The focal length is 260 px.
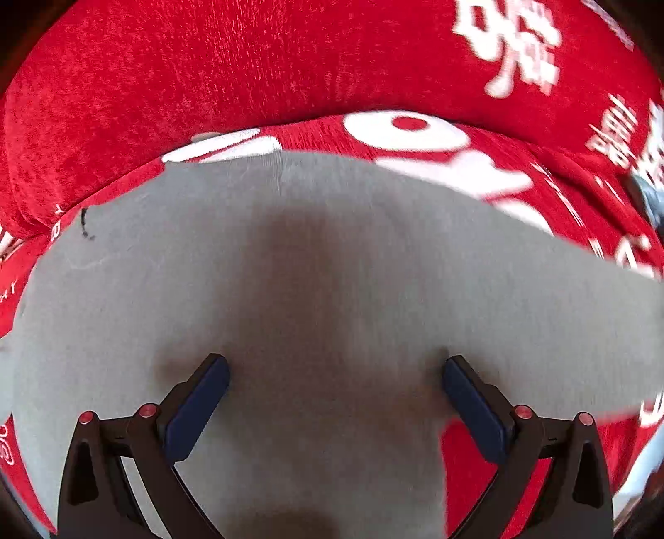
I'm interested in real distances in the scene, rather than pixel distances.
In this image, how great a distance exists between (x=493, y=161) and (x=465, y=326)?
0.603 ft

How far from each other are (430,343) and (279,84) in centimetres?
21.8

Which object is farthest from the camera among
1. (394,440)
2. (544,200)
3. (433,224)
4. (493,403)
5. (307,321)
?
(544,200)

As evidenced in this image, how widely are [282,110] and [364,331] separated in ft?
0.660

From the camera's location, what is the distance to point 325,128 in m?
0.190

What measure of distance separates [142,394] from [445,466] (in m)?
0.164

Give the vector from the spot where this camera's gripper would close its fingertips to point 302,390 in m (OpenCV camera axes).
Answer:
(-0.014, 0.015, -0.020)

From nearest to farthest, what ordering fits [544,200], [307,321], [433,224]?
[307,321], [433,224], [544,200]

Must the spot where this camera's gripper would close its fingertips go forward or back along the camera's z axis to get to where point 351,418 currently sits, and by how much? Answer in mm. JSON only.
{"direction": "back", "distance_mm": 27}

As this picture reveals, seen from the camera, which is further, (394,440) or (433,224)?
(433,224)

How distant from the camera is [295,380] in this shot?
0.112 m

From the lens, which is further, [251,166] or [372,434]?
[251,166]

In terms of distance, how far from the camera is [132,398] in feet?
0.331

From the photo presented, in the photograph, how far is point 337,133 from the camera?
189mm

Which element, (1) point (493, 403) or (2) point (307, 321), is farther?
(2) point (307, 321)

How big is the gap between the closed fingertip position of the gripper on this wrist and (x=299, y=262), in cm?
4.9

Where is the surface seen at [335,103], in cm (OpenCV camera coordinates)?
(0.1, -16.1, 19.2)

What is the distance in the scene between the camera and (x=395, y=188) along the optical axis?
0.506 ft

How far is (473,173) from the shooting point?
18.2cm

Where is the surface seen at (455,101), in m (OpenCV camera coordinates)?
(0.123, -0.183, 0.191)

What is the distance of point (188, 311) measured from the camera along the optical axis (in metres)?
0.121

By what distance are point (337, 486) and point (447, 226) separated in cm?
15.7

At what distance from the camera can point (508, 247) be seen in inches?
5.80

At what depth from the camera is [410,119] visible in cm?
20.0

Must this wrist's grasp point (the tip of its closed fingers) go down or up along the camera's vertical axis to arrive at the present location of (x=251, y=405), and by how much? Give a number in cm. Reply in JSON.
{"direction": "down", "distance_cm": 2.2}

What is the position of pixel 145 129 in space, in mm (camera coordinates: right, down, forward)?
(-175, -141, 158)

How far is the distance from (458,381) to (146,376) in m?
0.157
